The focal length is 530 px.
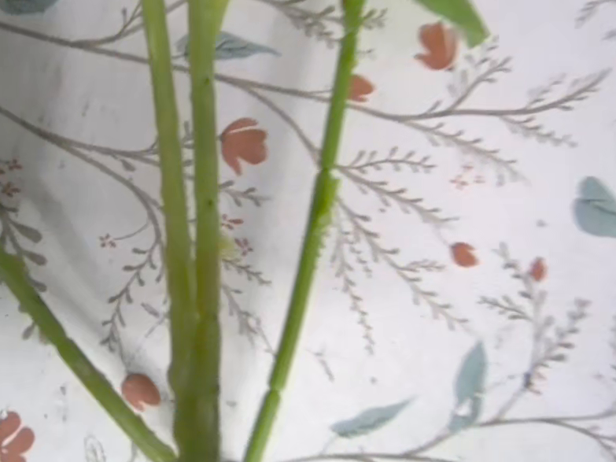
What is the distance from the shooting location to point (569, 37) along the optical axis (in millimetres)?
206

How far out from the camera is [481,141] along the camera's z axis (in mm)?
192

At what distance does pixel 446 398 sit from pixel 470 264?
0.041 m

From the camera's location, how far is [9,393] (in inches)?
5.33

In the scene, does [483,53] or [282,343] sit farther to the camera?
[483,53]

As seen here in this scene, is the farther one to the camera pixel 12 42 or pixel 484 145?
pixel 484 145

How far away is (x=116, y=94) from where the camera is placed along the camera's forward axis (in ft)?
0.481

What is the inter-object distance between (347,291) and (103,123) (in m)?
0.089

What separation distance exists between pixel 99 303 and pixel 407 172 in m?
0.105

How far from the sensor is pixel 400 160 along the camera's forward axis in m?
0.181

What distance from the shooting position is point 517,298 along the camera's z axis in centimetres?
19.5

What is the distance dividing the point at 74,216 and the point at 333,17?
0.101 metres

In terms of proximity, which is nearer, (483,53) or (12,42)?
(12,42)

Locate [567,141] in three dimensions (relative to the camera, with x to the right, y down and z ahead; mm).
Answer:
(86, -30, 204)

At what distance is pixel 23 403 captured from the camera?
5.38 inches

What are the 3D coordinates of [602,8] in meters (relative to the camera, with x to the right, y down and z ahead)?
(0.102, -0.075, 0.211)

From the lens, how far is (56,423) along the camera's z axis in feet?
0.459
